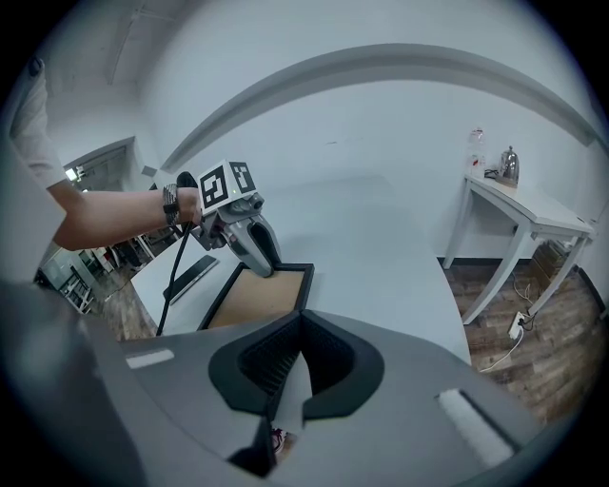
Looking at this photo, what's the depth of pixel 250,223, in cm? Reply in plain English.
About 23.7 cm from the camera.
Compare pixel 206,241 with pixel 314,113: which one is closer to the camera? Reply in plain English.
I'd say pixel 206,241.
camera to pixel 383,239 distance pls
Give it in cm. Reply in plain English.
About 29.8 cm from the camera.
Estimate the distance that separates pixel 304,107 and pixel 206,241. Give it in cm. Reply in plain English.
Around 73.9 cm.
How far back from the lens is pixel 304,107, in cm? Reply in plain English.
About 54.7 cm from the camera.
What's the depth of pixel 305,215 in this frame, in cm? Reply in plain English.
46.5 cm or so.
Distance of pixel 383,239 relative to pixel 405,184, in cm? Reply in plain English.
~55.8 cm
